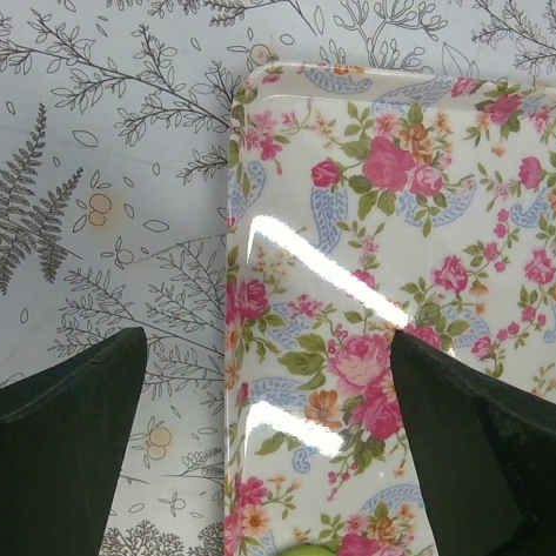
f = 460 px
Q: Determine the left-right offset of the floral tray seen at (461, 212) from the fingertips.
A: Right by 9.4 cm
Q: Would the hand remain short of the floral tray following a 20 cm forward move along its axis? Write 1 for yes and 0 for no.
A: 0
